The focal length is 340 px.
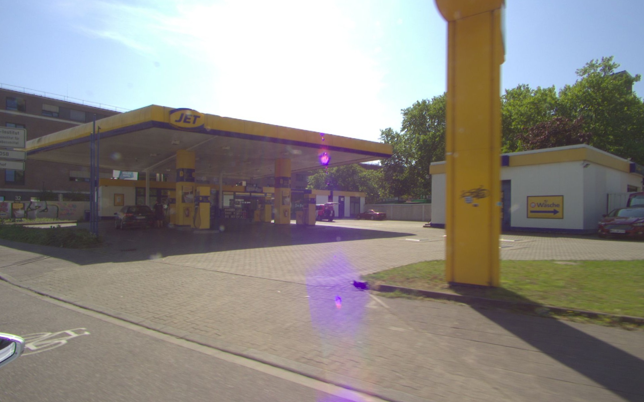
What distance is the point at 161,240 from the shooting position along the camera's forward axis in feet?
48.4

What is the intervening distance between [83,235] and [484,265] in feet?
45.4

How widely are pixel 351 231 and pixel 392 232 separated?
2.41 m

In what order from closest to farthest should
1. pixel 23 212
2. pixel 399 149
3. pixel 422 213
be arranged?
pixel 23 212 < pixel 422 213 < pixel 399 149

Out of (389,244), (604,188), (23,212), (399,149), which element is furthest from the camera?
(399,149)

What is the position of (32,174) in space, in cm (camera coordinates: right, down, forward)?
(-4237, -370, 5074)

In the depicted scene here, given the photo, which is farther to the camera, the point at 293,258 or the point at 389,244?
the point at 389,244

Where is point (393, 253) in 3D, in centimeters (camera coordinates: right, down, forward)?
(240, 170, 1138)

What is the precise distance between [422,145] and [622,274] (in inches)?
1676

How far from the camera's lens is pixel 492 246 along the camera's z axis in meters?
5.58

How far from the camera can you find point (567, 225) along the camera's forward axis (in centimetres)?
1775

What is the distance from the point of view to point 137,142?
18.8 m

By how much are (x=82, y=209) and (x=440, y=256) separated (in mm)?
35080

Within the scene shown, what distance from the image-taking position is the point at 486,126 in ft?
18.6

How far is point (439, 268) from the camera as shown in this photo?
7611mm

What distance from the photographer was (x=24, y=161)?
13598 mm

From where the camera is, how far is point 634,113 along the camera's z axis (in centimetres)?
3334

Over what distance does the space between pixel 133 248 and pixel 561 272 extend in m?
13.3

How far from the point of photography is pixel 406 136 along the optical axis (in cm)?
5555

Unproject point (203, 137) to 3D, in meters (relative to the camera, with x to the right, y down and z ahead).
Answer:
(-5.91, -3.03, 17.19)

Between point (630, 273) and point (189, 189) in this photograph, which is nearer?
point (630, 273)

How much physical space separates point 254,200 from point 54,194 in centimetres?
3123

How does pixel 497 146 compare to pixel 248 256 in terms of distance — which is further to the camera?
pixel 248 256
